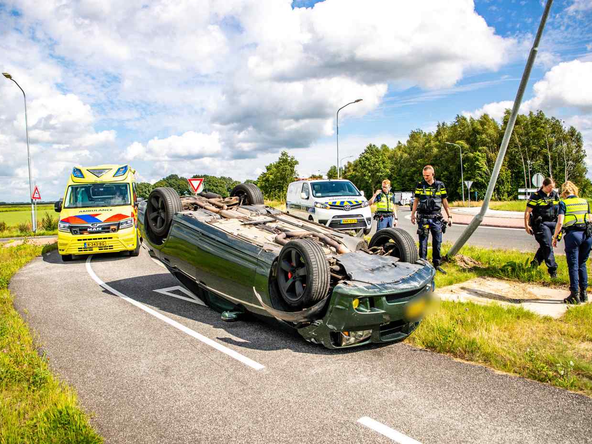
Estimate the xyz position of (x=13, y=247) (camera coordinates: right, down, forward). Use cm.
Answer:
(-928, 85, 1361)

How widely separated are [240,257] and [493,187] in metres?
4.84

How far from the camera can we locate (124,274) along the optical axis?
9.24 m

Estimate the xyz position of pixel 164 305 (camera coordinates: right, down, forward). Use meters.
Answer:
(-2.06, 1.30, 6.53)

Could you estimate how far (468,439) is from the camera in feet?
9.49

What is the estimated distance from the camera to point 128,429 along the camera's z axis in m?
3.11

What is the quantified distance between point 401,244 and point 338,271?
109 centimetres

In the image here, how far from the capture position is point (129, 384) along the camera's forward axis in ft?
12.6

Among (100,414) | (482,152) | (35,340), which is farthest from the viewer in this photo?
(482,152)

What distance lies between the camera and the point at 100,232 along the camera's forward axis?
35.5ft

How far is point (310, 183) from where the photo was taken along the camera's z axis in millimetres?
14180

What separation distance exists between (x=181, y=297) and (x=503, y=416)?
16.9 ft

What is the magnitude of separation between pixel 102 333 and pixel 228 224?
7.02ft

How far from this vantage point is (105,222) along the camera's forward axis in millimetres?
10885

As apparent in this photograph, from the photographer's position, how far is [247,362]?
4.26 m

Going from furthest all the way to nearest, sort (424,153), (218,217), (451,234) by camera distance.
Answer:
(424,153)
(451,234)
(218,217)

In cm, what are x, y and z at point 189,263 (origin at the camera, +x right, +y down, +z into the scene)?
(-152, 60, 598)

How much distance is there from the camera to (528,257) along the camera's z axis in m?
8.61

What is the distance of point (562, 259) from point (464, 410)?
6.70 meters

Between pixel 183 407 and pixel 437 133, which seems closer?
pixel 183 407

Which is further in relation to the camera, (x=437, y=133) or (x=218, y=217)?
(x=437, y=133)

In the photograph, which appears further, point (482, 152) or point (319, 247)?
point (482, 152)

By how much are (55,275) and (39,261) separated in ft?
9.69
